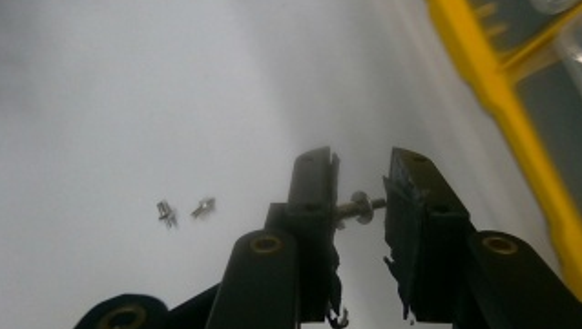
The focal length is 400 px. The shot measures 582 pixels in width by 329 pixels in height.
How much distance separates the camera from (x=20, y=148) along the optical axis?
263 mm

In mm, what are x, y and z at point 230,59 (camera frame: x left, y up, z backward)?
(39, 70, -267)

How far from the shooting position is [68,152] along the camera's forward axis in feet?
0.859

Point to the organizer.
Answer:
(519,128)

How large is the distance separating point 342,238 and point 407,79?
114 millimetres

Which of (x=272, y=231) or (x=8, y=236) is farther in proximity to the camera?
(x=8, y=236)

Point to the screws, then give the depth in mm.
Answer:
(165, 212), 254 mm

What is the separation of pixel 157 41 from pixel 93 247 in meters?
0.138

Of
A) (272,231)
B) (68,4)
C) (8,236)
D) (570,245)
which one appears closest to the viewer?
(272,231)

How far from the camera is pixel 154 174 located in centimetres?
25.8

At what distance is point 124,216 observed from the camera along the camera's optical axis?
255mm

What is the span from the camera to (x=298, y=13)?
270 millimetres

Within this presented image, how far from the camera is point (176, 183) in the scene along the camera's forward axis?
256 millimetres

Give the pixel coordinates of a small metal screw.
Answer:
(354, 209)

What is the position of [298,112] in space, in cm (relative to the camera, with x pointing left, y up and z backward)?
(-0.5, 3.4, -26.0)

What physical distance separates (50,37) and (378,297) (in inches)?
10.70

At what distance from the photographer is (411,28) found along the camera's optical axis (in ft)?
0.870

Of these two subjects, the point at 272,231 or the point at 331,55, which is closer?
the point at 272,231

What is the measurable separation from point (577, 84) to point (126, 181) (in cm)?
25.1

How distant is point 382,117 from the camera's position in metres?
0.257
